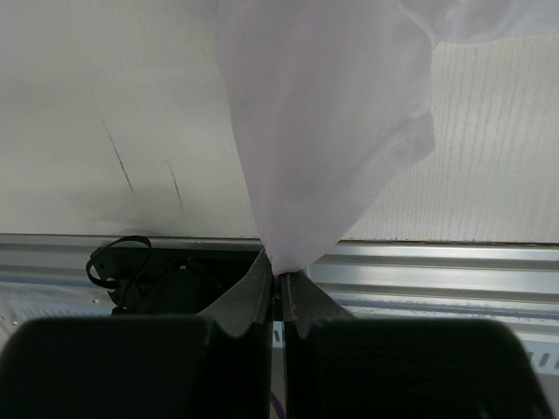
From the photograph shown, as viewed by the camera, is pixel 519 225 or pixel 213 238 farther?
pixel 213 238

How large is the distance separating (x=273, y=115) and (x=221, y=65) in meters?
0.043

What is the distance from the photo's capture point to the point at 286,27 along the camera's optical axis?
0.191 m

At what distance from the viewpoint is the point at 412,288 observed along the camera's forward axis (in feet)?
0.868

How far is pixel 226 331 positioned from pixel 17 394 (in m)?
0.020

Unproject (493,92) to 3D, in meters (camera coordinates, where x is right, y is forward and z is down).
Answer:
(0.113, 0.180, -0.065)

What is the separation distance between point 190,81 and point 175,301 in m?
0.150

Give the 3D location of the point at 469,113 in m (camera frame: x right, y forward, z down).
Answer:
(0.105, 0.189, -0.056)

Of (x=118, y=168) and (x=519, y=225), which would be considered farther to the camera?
(x=118, y=168)

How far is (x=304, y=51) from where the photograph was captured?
0.194 m

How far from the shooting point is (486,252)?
233 millimetres

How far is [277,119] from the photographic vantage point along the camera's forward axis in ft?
0.704

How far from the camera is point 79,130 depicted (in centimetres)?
25.6

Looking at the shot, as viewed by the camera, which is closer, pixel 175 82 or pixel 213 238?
pixel 175 82

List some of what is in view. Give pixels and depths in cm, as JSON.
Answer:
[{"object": "white cloth", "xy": [332, 132], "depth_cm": 21.1}]

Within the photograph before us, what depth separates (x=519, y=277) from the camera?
0.236 metres

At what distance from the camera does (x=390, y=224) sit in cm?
23.9

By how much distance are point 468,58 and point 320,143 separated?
0.294 feet
